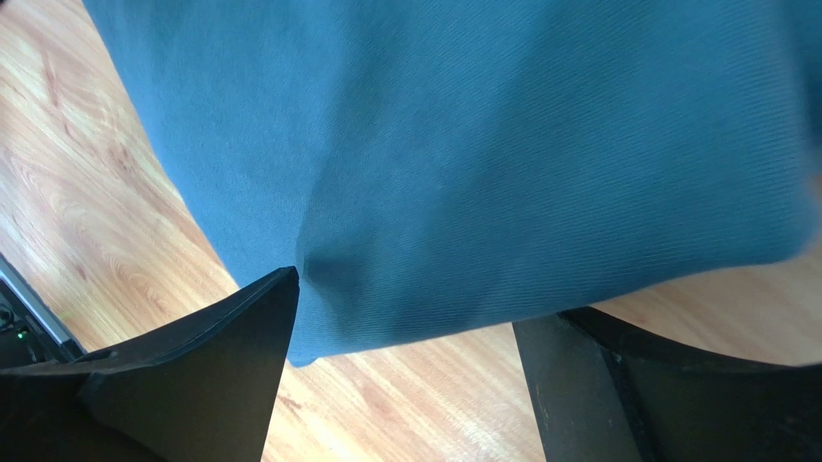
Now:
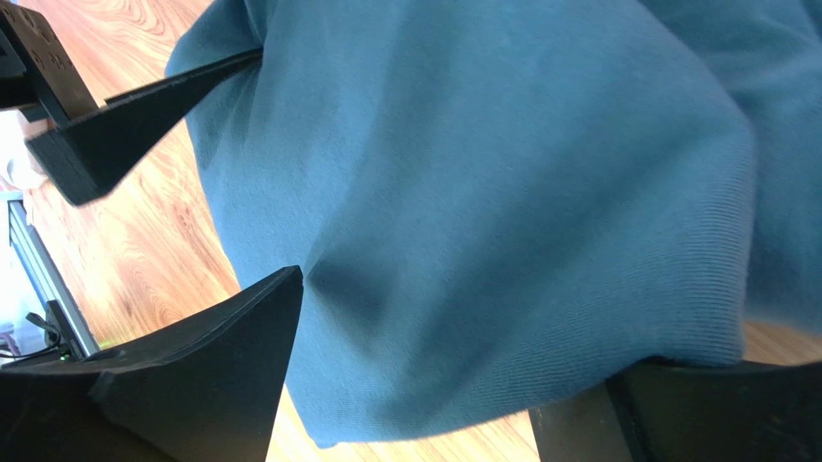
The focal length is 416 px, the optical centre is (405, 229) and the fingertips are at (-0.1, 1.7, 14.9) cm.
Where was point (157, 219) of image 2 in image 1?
[92, 167]
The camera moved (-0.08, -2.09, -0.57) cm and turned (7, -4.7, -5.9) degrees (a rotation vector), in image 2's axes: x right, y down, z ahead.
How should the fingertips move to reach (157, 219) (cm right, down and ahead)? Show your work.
Same point in image 1: (92, 167)
Lens distortion: small
Corrected for the turn = (92, 167) rotated by (-7, 4.7, 5.9) degrees = (151, 192)
Disparity in y = 192 - 219 = -27 px
Pixels from centre = 192 - 229 = -37 px
Depth = (focal length * move down - pixels from centre * move ahead) / disparity = (416 * (-2.09) - (-37) * (-0.57)) / (-27) = (-869.44 - 21.09) / (-27) = -890.53 / (-27) = 33.0 cm
Right of the camera: about -19.9 cm
Down from the camera: about -0.9 cm
Offset = (right, down, depth) - fingertips = (-19.9, -0.9, 33.0) - (-0.1, 1.7, 14.9) = (-19.8, -2.6, 18.1) cm
Between the fingers? no
